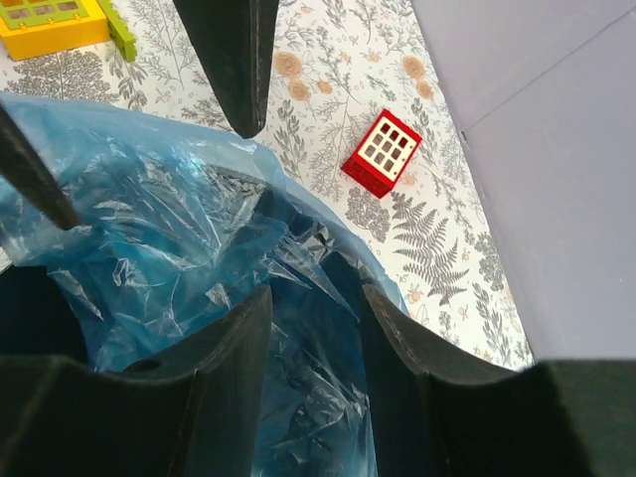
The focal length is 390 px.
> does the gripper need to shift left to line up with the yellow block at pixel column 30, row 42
yes
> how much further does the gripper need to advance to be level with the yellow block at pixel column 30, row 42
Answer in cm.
31.3 centimeters
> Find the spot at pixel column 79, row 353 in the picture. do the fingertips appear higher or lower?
higher
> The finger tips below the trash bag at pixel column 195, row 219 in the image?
yes
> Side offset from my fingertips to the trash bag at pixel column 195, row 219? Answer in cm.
left by 4.7 centimeters
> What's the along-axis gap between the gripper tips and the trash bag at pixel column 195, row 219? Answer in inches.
1.0 inches
